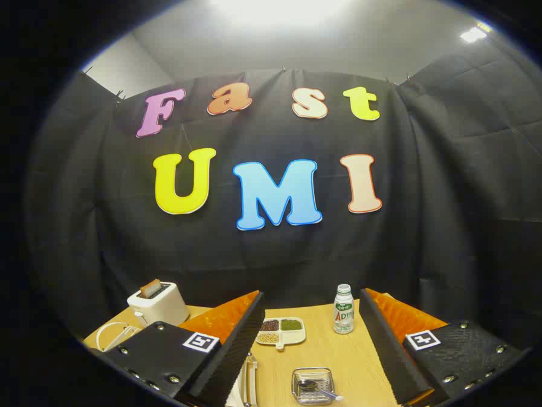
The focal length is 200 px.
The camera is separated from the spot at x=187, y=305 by 0.723 m.
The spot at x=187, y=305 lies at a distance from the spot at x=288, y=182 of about 0.759 m.
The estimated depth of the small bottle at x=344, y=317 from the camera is 0.408 m.
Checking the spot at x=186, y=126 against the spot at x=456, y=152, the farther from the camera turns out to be the spot at x=186, y=126.
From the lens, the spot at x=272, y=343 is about 0.415 m away.
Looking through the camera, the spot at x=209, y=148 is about 0.777 m away.
